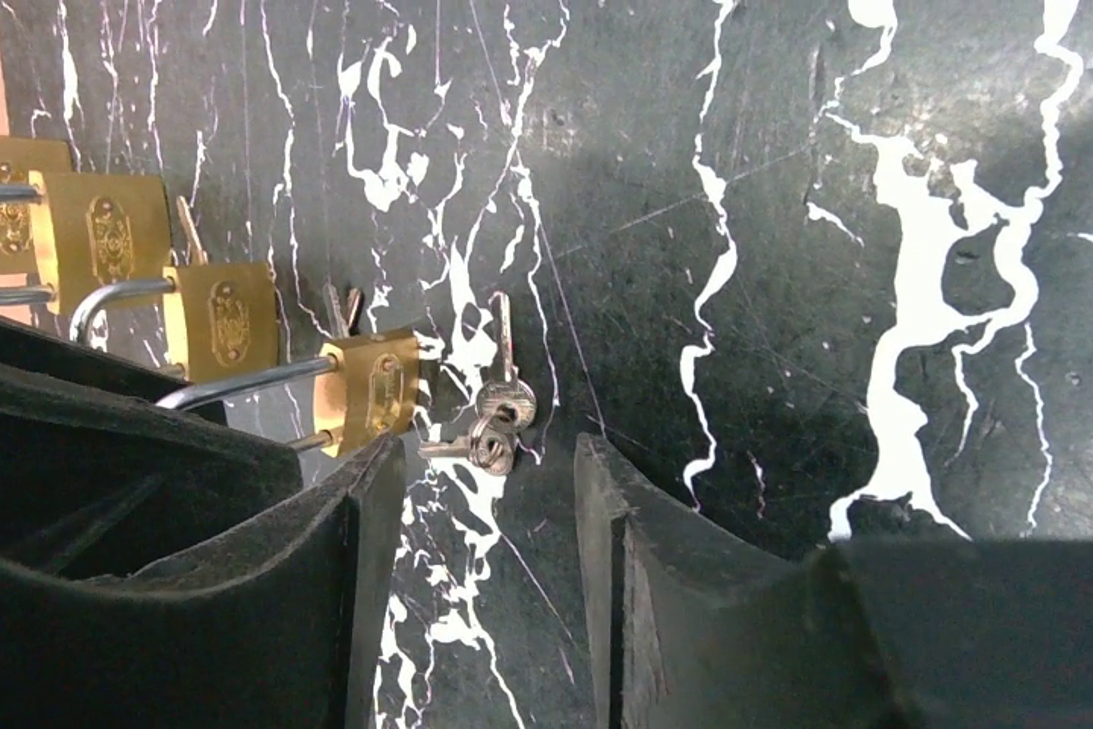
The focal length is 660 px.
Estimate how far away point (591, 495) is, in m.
0.119
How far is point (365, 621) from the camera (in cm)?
10.9
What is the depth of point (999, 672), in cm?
3.0
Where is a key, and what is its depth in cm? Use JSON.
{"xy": [506, 398], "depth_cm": 16.5}
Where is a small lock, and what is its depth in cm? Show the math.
Pixel: (99, 213)
Edge pixels: (41, 302), (45, 171)
Apparent span = sqrt((45 - 41)**2 + (302 - 171)**2) = 131 px
Real span ~ 4.4 cm
Depth = focal length * real span / apparent span = 660 * 4.4 / 131 = 22.2 cm
